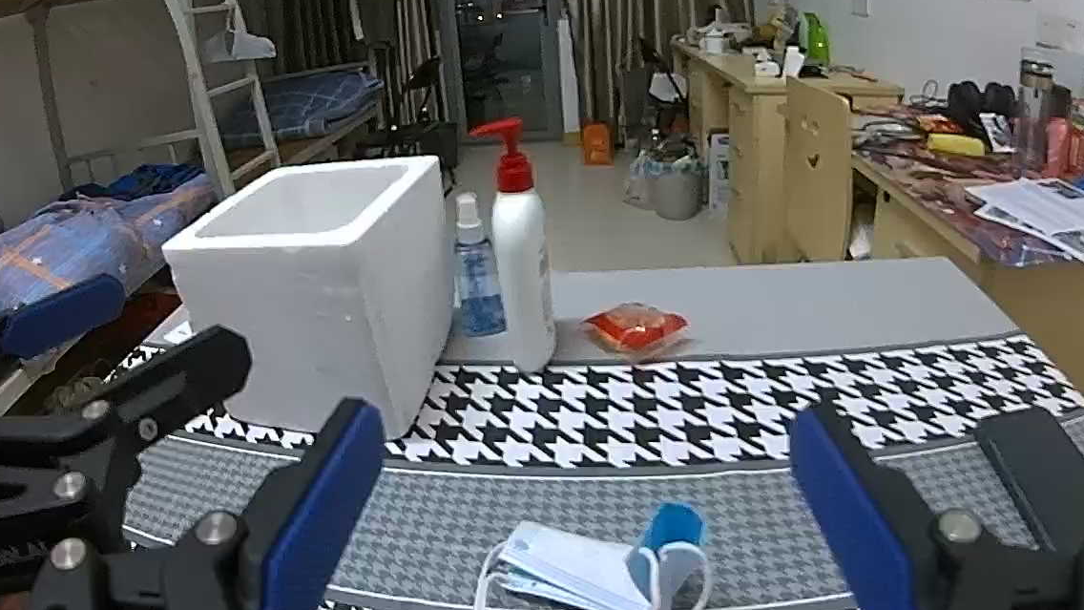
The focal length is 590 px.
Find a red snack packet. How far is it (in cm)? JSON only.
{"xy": [634, 328], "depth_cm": 47.7}
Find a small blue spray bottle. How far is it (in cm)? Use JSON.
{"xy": [480, 306], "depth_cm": 51.4}
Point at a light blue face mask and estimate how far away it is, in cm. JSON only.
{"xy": [581, 569], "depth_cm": 27.6}
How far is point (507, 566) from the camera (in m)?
0.294
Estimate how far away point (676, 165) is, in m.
2.573
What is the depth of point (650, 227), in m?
2.623
